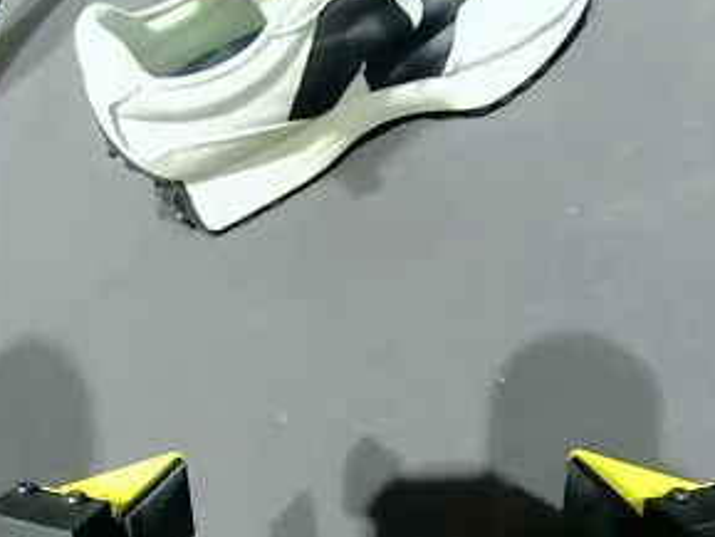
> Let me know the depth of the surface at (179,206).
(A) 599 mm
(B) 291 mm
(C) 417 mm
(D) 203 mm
(B)
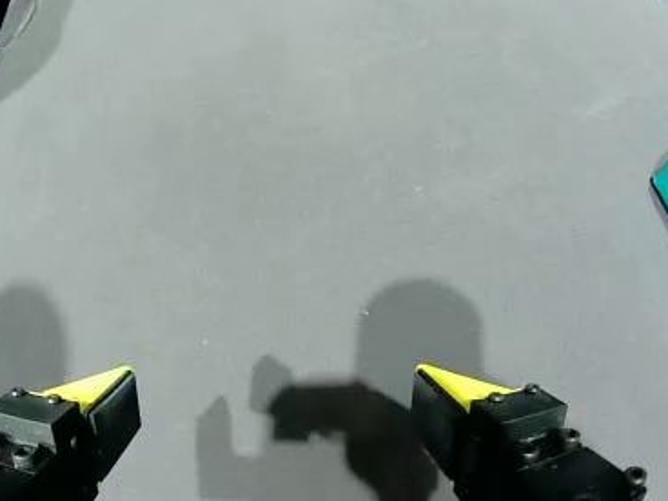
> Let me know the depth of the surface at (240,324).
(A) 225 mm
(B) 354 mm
(A)
